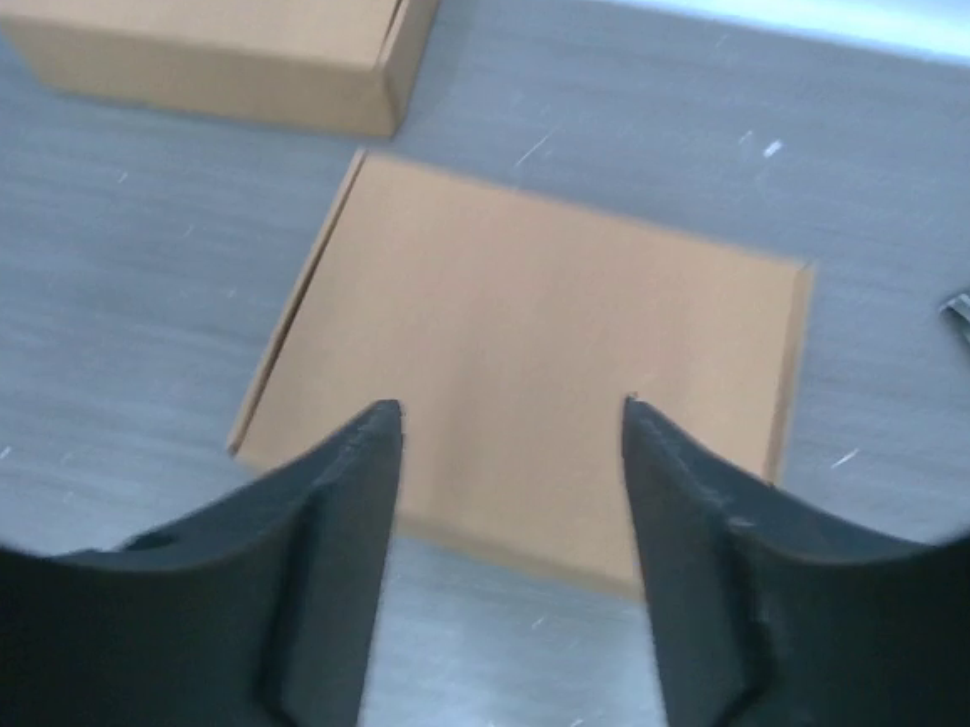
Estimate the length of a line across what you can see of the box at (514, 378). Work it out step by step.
Actual size ≈ 25.8 cm
Edges: (282, 318), (779, 448)
Apparent size = √((779 - 282)² + (448 - 318)²) = 514 px
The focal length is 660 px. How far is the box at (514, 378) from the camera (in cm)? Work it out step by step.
Depth = focal length × actual size / apparent size = 660 × 25.8 / 514 = 33.1 cm
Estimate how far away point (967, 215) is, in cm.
43.2
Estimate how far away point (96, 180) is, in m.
0.440
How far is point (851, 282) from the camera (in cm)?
41.5
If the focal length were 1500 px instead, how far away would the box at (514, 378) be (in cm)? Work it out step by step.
Depth = focal length × actual size / apparent size = 1500 × 25.8 / 514 = 75.3 cm
